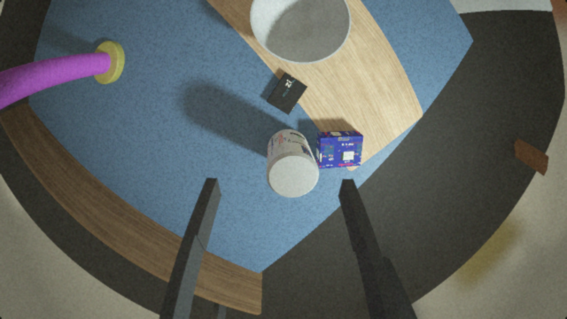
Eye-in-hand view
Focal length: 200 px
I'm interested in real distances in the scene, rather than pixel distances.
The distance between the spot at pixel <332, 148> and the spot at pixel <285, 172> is 11.7 centimetres.
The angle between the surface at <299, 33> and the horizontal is 0 degrees.
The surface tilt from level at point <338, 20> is 66 degrees.
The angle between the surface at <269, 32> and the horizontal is 47 degrees.
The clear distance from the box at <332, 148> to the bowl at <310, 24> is 12.7 centimetres.
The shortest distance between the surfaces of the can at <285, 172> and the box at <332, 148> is 1.7 centimetres.
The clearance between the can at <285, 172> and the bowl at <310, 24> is 11.3 centimetres.
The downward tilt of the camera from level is 64 degrees.
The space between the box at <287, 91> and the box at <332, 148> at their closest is 6.2 centimetres.
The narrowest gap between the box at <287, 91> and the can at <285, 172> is 2.6 centimetres.
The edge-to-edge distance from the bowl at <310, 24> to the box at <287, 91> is 3.3 centimetres.
